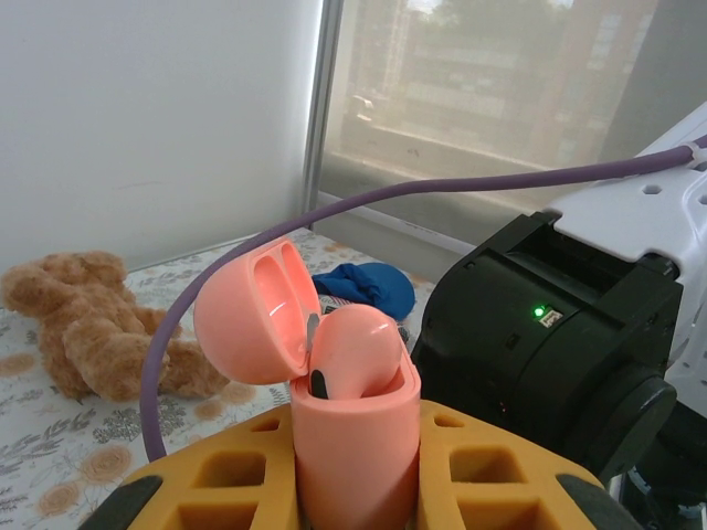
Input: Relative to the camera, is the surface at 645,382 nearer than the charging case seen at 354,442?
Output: no
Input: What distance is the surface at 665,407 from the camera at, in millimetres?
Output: Approximately 138 mm.
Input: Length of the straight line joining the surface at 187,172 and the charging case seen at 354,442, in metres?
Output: ~0.808 m
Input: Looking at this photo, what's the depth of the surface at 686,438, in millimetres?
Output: Roughly 402 mm from the viewpoint.
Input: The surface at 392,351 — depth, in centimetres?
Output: Roughly 6.9 cm from the viewpoint.
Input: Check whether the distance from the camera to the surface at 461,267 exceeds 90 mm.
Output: yes
